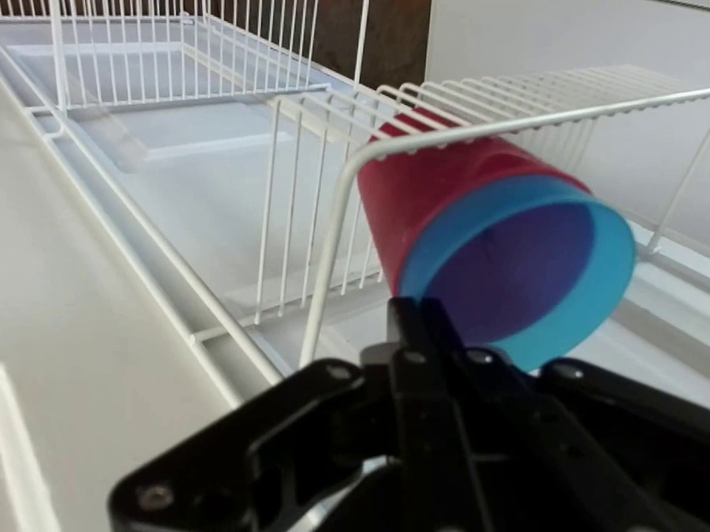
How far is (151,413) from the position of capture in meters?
0.213

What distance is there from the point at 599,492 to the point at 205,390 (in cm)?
17.9

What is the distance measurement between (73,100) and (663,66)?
0.836 metres

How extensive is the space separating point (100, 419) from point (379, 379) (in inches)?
5.39

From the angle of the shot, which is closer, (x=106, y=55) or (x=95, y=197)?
(x=95, y=197)

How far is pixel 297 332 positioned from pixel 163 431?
88 mm

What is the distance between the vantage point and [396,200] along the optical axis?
183 mm

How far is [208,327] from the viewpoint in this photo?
0.259m

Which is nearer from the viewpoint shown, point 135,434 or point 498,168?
point 498,168

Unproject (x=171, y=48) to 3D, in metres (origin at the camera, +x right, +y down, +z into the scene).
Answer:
(-0.233, -0.276, 0.674)

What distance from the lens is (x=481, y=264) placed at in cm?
20.2

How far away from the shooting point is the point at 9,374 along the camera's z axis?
0.713ft

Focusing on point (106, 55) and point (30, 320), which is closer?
point (30, 320)

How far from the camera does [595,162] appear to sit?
1.004 m

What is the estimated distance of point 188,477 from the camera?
0.086 m

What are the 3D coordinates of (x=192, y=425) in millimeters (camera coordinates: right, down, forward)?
(-65, 63, 211)

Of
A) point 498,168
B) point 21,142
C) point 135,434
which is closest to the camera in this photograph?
point 498,168

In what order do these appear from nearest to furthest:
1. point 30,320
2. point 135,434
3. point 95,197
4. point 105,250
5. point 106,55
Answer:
1. point 135,434
2. point 30,320
3. point 105,250
4. point 95,197
5. point 106,55

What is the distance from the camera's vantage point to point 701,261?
38.2 cm

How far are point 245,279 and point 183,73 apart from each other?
37.9cm

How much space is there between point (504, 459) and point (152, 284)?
0.721 ft

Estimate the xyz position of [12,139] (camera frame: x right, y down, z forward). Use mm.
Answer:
(-264, -98, 402)

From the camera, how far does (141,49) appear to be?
65.4cm
